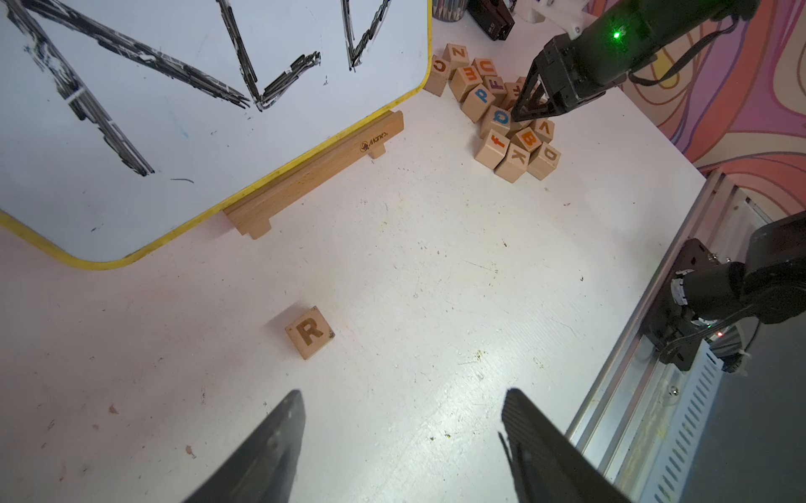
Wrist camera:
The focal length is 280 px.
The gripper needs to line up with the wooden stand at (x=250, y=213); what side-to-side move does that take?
Left by 4.9 inches.

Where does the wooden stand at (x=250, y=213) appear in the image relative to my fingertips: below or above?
Above.

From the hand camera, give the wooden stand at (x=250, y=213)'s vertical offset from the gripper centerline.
Up by 0.3 inches.

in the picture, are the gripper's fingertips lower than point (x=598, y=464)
No.

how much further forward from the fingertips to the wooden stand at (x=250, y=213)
6.1 inches.

